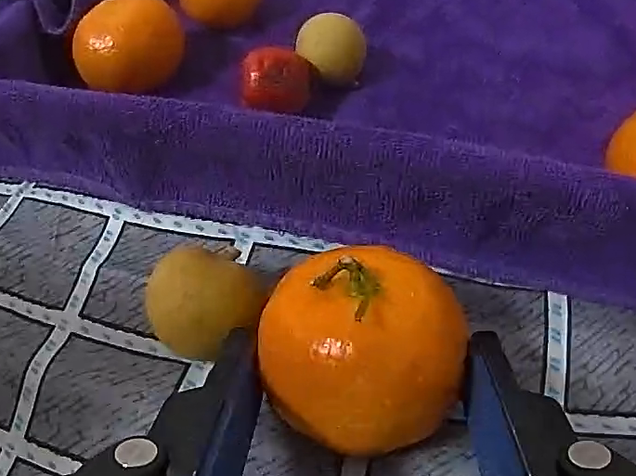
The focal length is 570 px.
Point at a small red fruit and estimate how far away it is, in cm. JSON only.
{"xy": [277, 77], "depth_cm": 16.8}
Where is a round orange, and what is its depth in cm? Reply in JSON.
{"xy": [127, 39], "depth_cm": 17.5}
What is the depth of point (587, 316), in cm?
13.6
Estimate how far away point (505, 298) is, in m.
0.142
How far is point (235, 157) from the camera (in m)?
0.140
